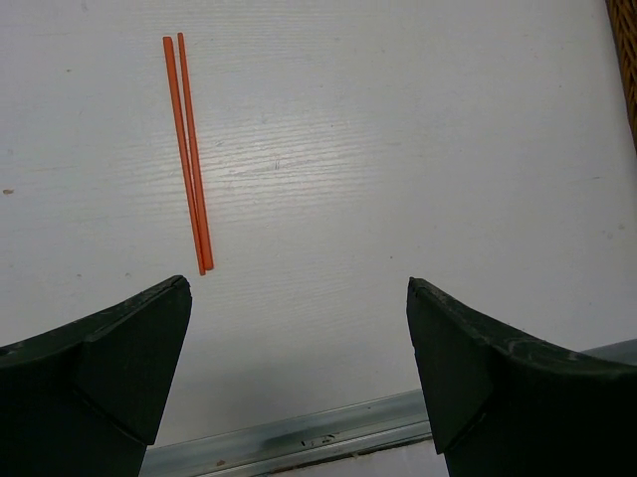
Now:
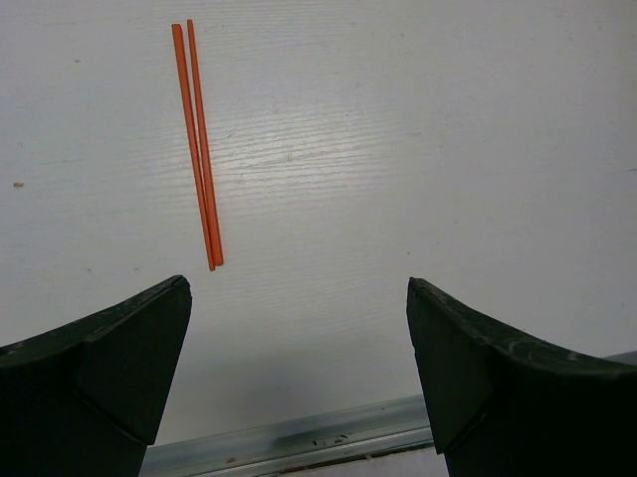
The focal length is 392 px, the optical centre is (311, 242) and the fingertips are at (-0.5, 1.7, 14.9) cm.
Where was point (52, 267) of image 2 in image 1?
[42, 273]
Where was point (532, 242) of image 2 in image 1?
[509, 247]
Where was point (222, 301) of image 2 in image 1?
[212, 305]
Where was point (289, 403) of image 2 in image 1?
[277, 405]
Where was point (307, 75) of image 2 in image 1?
[293, 87]
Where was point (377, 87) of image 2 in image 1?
[360, 100]
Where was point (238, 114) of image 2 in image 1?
[227, 123]
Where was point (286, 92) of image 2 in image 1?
[273, 103]
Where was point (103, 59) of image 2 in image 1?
[94, 69]
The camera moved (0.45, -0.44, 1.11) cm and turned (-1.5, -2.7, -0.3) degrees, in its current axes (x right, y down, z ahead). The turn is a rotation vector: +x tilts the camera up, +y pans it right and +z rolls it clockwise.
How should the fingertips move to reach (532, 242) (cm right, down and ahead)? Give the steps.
Same point in image 1: (509, 247)
Lens distortion: small
Without the rotation = (509, 247) rotated by (1.5, 2.7, 0.3) degrees = (533, 238)
Parallax in y = 238 − 242 = -4 px, too small to triangulate
Depth by eye ≈ 32.6 cm
Right of the camera ≈ 18.7 cm
Down from the camera ≈ 0.0 cm
Offset = (right, down, depth) − fingertips = (18.7, 0.0, 32.6) − (-0.5, 1.7, 14.9) = (19.2, -1.7, 17.7) cm
If I closed now, would that point be between the fingertips? no
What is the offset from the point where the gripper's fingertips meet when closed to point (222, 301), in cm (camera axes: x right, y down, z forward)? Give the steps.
Same point in image 1: (212, 305)
Lens distortion: small
Without the rotation = (212, 305) rotated by (1.5, 2.7, 0.3) degrees = (231, 293)
Parallax in x = 231 − 222 = 9 px, too small to triangulate
Depth by eye ≈ 29.7 cm
Right of the camera = (x − centre x) × depth ÷ focal length = (222 − 311) × 29.7 ÷ 392 = -6.7 cm
Down from the camera = (y − centre y) × depth ÷ focal length = (301 − 242) × 29.7 ÷ 392 = 4.5 cm
Offset = (right, down, depth) − fingertips = (-6.7, 4.5, 29.7) − (-0.5, 1.7, 14.9) = (-6.2, 2.8, 14.8) cm
If I closed now, would that point be between the fingertips? no
